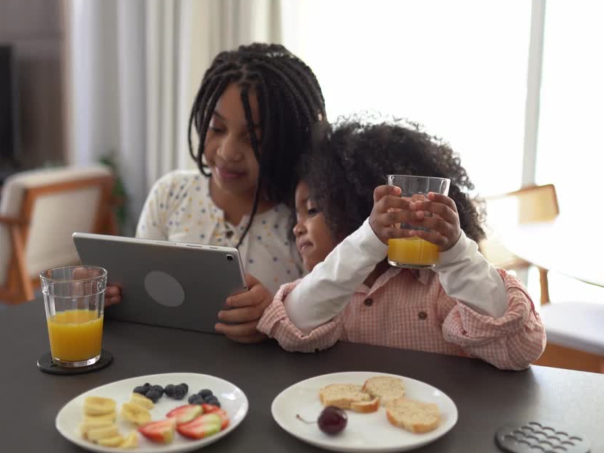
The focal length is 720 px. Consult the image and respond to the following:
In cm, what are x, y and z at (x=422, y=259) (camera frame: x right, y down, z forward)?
(18, 5, 105)

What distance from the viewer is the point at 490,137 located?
138 inches

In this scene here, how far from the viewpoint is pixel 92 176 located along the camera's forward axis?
3536 millimetres

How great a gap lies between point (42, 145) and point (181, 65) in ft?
4.69

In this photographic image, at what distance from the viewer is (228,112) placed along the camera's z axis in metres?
1.64

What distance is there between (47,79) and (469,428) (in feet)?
13.8

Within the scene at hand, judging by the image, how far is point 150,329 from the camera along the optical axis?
122 cm

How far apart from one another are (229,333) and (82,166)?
9.10 feet

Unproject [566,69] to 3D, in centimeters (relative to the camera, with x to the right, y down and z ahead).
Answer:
(124, -74, 337)

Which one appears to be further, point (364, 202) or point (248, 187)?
point (248, 187)

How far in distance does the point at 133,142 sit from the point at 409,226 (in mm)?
3145

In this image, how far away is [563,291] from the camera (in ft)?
11.5

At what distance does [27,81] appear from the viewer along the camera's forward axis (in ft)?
14.9

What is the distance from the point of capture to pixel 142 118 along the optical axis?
13.0 ft

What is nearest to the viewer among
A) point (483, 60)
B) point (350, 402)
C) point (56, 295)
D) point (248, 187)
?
point (350, 402)

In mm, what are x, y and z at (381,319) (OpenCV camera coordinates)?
(147, 171, 1333)

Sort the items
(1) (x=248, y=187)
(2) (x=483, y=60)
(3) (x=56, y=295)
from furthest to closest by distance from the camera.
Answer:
(2) (x=483, y=60) > (1) (x=248, y=187) > (3) (x=56, y=295)

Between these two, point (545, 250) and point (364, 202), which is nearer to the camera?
point (364, 202)

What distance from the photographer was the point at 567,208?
135 inches

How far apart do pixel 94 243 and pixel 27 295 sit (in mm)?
2196

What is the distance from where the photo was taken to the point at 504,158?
3517 mm

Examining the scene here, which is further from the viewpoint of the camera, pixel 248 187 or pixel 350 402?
pixel 248 187

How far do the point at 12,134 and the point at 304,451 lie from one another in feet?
13.6
